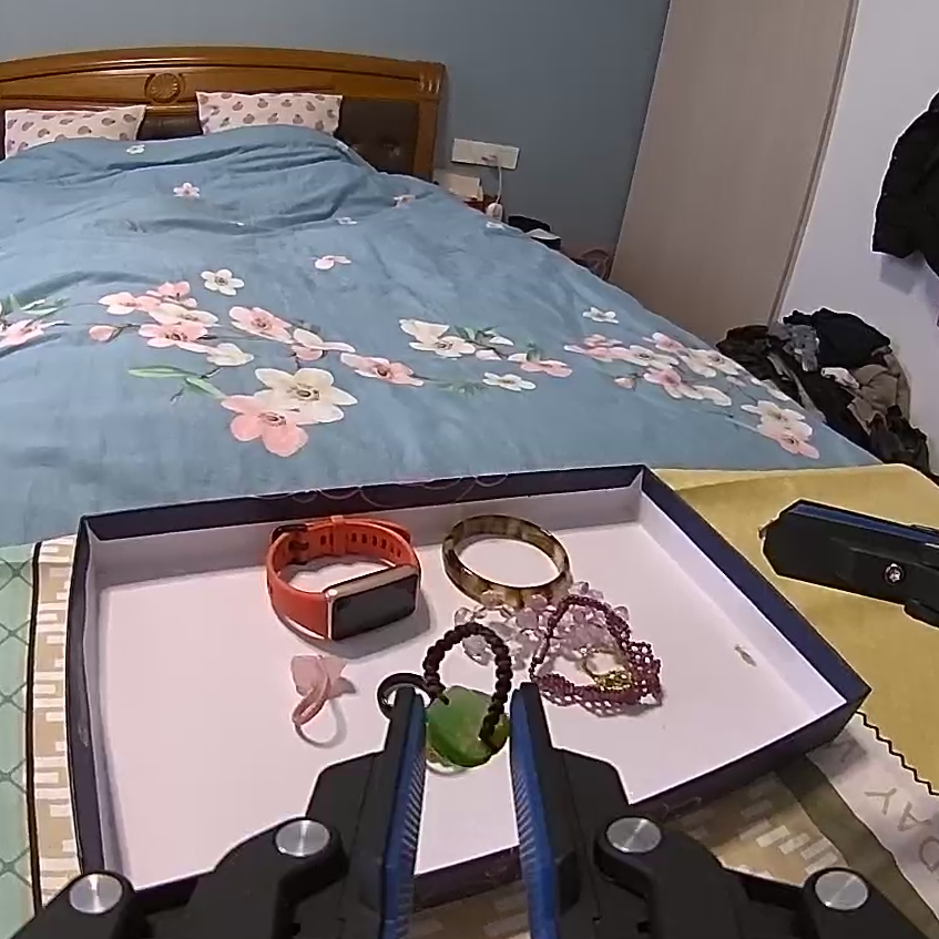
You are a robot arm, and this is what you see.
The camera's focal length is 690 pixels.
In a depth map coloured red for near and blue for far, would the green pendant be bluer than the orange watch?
no

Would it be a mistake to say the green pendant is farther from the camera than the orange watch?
yes

